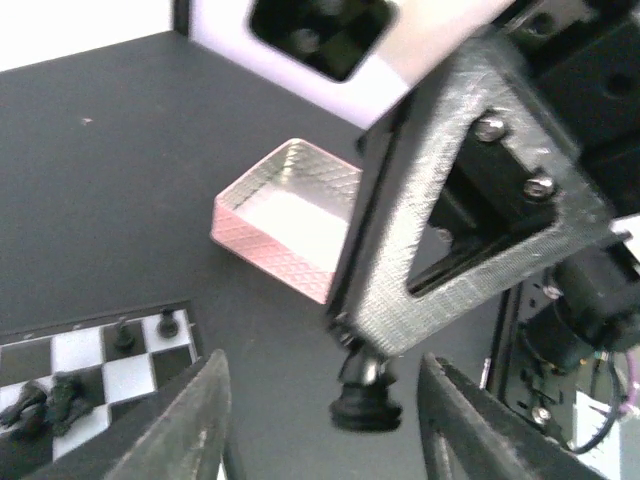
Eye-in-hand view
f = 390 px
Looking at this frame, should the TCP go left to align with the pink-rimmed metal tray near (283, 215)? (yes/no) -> yes
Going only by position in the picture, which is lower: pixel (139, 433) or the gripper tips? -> In the picture, pixel (139, 433) appears lower than the gripper tips.
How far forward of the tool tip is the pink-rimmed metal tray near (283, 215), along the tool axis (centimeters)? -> 37.0 centimeters along the approach axis.
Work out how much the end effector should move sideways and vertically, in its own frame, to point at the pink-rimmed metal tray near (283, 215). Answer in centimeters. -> Go 5.1 centimeters left and 10.3 centimeters down.
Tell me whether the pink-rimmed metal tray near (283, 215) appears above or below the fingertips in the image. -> In the image, the pink-rimmed metal tray near (283, 215) is above the fingertips.
